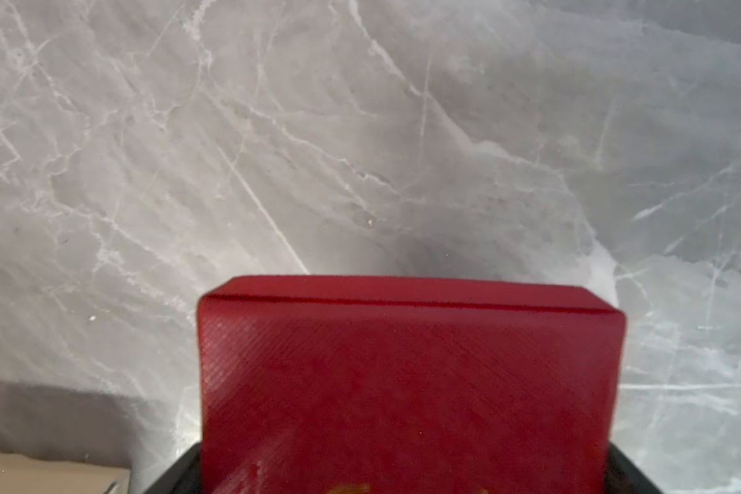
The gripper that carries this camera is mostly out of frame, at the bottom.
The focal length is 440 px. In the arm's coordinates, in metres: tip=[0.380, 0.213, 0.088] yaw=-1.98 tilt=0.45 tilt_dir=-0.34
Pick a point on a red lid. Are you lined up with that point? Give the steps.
Red lid: at (409, 376)
Spot straight below the gripper: (404, 465)
Offset right in the image ≈ 0.001 m
Offset up in the image ≈ 0.022 m
Image right, in the arm's axes = (cos(yaw), sin(yaw)) = (cos(-1.98), sin(-1.98)) = (-0.398, -0.917)
Image up, in the arm's axes = (-sin(yaw), cos(yaw)) = (0.917, -0.398)
Move = offset right × image right + offset up × image up = 0.001 × (-0.398, -0.917) + 0.022 × (0.917, -0.398) = (0.020, -0.010) m
Goal = tip + move = (0.380, 0.213) + (0.020, -0.010) = (0.400, 0.203) m
Distance to move = √(0.020² + (-0.010)²) = 0.022 m
Lined up (within 0.02 m)? 0.022 ≥ 0.02, so no
